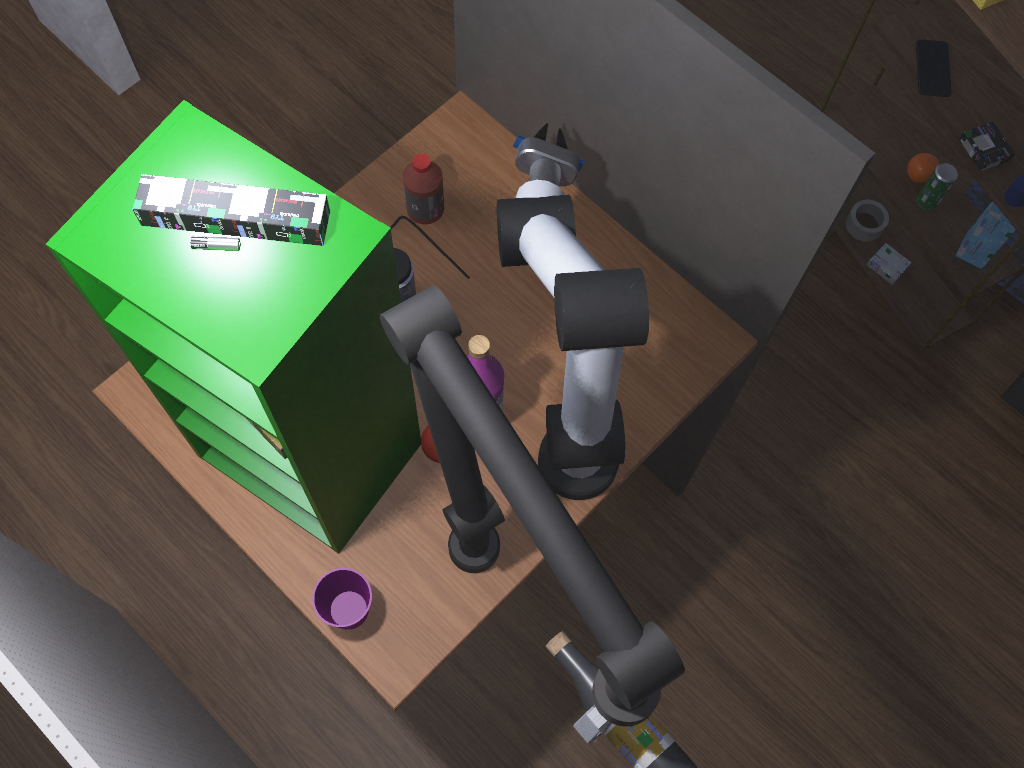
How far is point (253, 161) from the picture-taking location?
1256mm

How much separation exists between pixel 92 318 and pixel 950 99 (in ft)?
7.020

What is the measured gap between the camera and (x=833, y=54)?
3323mm

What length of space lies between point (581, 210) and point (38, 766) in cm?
171.6

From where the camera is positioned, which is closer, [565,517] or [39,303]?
[565,517]

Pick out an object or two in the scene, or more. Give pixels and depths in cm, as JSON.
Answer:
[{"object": "battery", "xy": [215, 243], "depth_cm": 120.1}, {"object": "box", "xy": [232, 209], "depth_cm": 119.2}]

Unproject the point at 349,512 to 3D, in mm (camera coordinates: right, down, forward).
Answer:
(-245, 194, 1726)

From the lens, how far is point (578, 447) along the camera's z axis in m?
1.703

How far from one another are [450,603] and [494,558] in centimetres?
9.9

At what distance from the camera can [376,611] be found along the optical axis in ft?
5.828

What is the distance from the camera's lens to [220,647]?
2643mm

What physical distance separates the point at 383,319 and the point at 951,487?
204.2cm

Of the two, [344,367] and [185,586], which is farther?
[185,586]

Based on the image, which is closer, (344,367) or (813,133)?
(344,367)

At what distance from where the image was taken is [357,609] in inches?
69.80

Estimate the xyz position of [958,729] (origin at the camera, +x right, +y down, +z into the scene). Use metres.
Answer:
(1.020, 0.789, 2.616)

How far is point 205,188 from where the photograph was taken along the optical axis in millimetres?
1201

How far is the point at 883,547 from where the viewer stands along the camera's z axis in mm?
2773
